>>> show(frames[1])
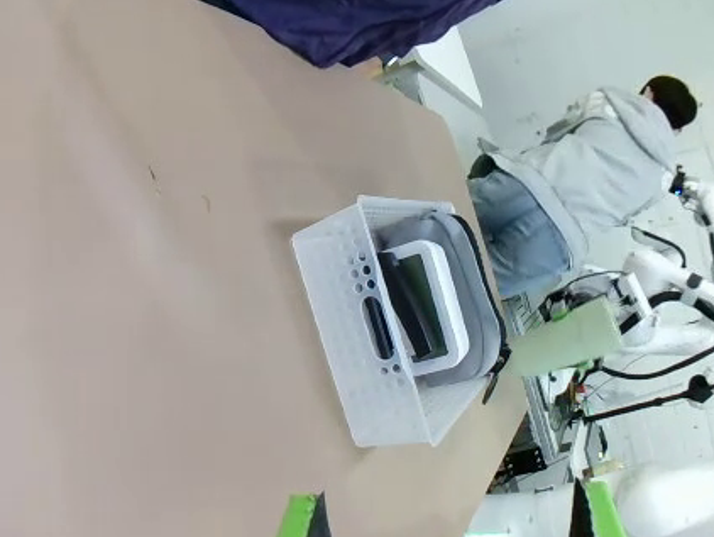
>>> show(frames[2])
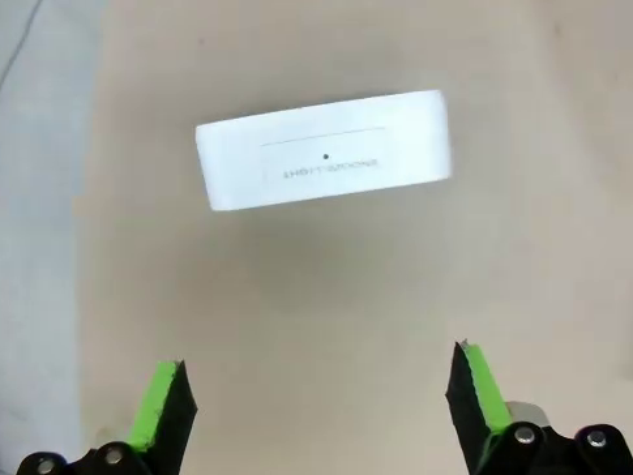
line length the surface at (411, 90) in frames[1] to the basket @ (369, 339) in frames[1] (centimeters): 113
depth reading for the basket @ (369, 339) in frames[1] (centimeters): 50
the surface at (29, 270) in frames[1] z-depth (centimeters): 28
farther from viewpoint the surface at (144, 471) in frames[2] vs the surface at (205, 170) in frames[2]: surface at (205, 170) in frames[2]
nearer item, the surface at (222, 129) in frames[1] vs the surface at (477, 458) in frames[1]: surface at (222, 129) in frames[1]
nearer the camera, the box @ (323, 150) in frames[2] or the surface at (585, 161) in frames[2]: box @ (323, 150) in frames[2]
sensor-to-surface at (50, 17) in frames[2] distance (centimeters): 107
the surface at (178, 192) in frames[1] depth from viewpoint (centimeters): 41
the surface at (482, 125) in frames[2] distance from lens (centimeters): 31
